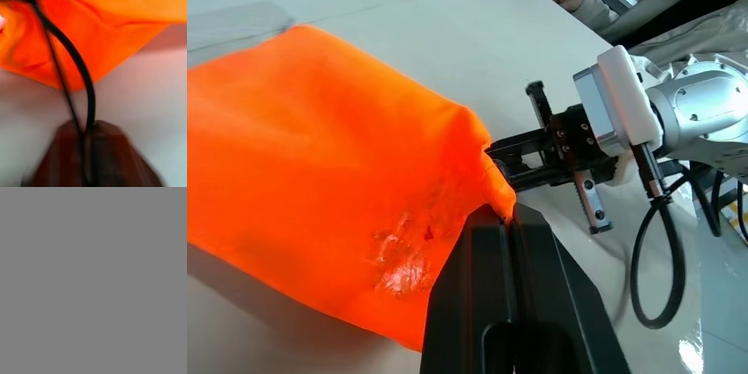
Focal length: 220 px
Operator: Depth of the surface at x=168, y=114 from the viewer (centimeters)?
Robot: It's roughly 12.7 centimetres from the lens.
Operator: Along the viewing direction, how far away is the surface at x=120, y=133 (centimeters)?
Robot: I'd say 8.0 centimetres.
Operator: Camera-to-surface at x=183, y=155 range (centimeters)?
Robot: Depth: 11.5 centimetres.
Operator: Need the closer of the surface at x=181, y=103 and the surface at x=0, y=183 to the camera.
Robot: The surface at x=0, y=183 is in front.
